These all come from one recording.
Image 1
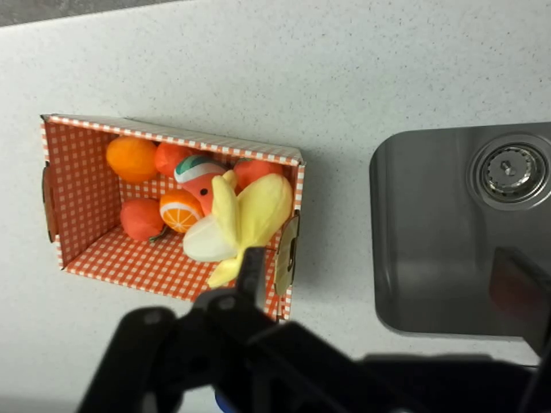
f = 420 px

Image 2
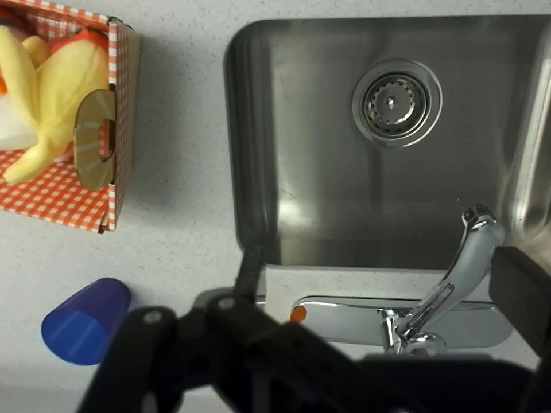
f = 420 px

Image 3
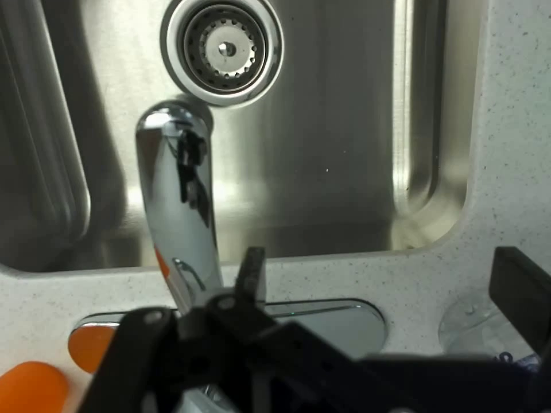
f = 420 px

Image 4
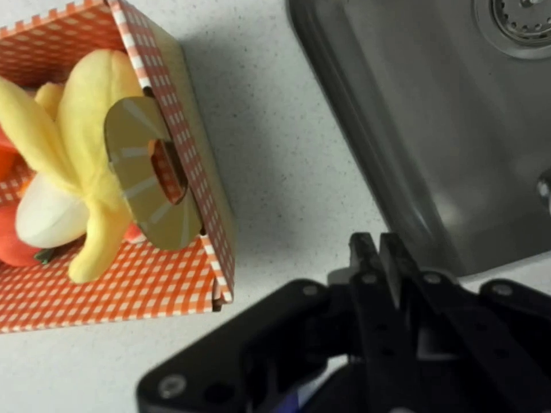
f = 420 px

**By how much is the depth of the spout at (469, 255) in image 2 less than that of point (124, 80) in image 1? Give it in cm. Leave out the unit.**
19.1

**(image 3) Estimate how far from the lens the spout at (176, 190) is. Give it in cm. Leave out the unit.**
15.8

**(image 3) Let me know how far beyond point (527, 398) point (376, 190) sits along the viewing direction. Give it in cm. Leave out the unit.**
38.4

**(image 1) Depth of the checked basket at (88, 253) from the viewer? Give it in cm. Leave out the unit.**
51.0

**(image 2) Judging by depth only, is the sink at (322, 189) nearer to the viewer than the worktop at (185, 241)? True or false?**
false

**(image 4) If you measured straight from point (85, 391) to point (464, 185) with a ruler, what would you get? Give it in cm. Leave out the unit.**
44.4

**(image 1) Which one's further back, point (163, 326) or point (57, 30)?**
point (57, 30)

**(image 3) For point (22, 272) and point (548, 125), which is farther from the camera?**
point (22, 272)

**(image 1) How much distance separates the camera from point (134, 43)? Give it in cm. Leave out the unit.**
47.4

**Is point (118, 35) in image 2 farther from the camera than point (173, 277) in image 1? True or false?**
false

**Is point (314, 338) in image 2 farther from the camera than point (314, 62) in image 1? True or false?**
false

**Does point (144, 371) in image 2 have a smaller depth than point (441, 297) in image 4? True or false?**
true

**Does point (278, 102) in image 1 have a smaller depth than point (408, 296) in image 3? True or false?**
false

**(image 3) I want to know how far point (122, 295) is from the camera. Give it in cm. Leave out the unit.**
34.5

